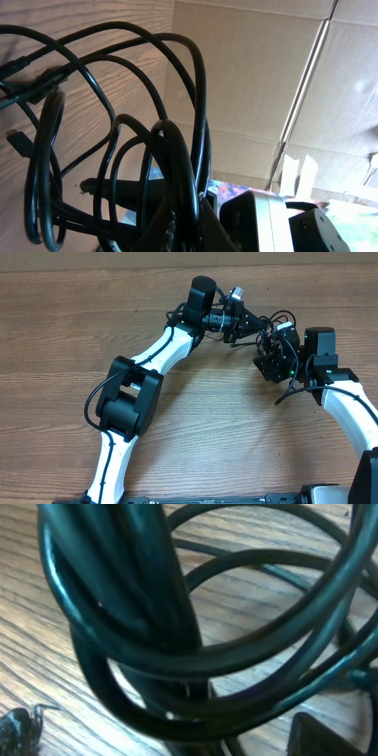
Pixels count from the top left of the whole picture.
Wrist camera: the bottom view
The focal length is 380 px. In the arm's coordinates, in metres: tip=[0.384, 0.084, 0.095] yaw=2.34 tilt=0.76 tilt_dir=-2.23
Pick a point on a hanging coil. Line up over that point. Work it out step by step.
Hanging coil: pixel (136, 557)
Going straight down, the gripper lands at: (166, 729)
Error right in the picture ≈ 0.001 m
Error up in the picture ≈ 0.028 m
Picture right, in the arm's axes = (cos(yaw), sin(yaw)) = (cos(2.34), sin(2.34)) = (-0.696, 0.718)
Picture up, in the arm's axes = (-sin(yaw), cos(yaw)) = (-0.718, -0.696)
Move = error right * picture right + error up * picture up = 0.001 * (-0.696, 0.718) + 0.028 * (-0.718, -0.696) = (-0.021, -0.019) m
Goal = tip + move = (0.384, 0.084) + (-0.021, -0.019) = (0.363, 0.065) m
Distance to move = sqrt((-0.021)^2 + (-0.019)^2) = 0.028 m
Lined up before moving (within 0.02 m)? 0.028 >= 0.02, so no
